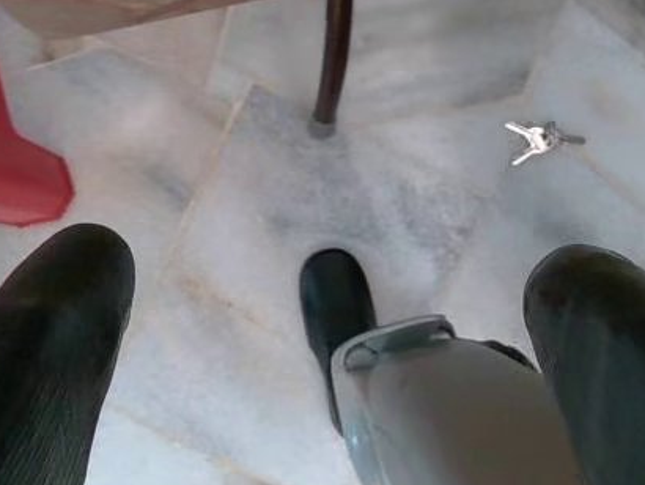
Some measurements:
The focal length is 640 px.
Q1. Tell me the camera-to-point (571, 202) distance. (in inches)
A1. 27.4 inches

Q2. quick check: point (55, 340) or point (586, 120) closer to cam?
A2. point (55, 340)

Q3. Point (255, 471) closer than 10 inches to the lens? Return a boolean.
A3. false

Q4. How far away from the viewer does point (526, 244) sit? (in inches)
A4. 27.2 inches

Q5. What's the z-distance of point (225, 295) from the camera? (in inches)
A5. 26.2 inches

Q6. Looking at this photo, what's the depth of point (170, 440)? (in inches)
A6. 26.1 inches

